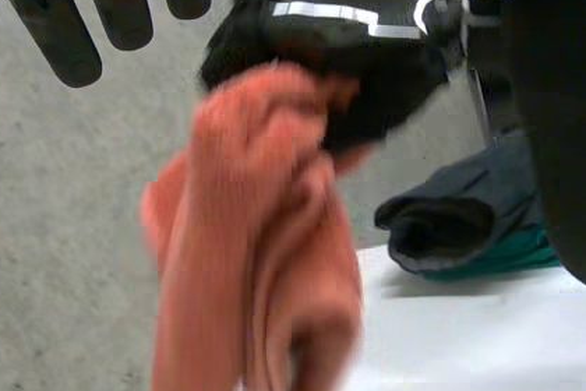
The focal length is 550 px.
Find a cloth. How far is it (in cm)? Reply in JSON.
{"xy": [473, 221], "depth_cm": 56.3}
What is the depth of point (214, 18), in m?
0.92
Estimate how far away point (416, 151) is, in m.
1.35
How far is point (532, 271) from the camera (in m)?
0.60
